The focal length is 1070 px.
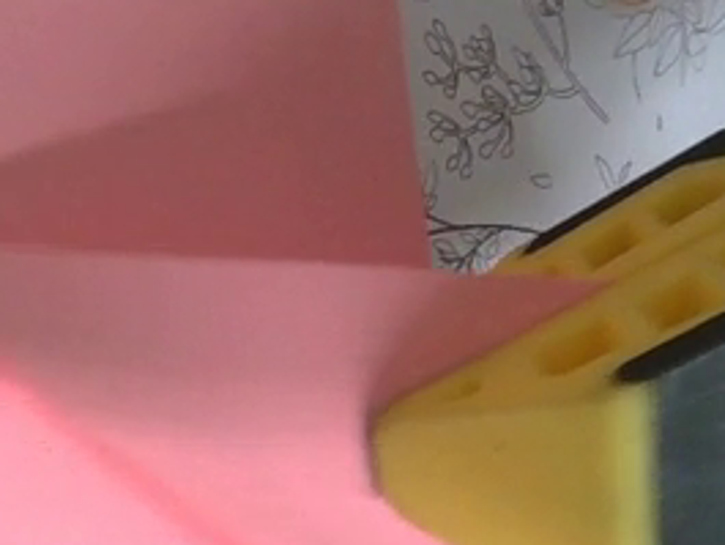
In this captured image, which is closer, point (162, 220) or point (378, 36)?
point (162, 220)

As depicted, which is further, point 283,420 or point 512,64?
point 512,64

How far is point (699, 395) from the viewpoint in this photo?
114 millimetres

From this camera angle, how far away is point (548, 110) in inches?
9.20

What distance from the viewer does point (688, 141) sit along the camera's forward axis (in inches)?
10.81

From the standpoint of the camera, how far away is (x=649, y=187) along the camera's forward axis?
0.501 ft

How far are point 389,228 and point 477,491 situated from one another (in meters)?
0.078

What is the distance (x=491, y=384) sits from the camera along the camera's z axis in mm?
130

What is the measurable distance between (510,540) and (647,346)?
0.029 metres

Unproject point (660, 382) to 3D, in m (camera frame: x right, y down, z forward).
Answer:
(0.031, 0.012, 0.113)

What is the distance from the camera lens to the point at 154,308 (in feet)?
0.476

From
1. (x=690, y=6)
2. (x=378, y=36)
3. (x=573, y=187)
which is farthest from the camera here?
(x=690, y=6)

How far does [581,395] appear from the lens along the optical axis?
0.118m

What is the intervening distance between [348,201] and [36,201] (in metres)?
0.061

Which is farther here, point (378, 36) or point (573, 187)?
point (573, 187)

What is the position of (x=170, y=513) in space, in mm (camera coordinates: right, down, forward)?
(-30, 38, 162)

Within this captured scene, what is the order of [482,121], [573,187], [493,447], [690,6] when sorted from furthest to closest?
[690,6], [573,187], [482,121], [493,447]

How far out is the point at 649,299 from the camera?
0.129 metres

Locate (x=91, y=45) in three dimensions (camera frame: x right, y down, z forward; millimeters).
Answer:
(-40, -33, 156)

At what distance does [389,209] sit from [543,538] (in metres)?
0.087

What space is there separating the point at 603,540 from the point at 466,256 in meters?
0.100

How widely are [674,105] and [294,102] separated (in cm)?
12.5

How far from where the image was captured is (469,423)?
127mm
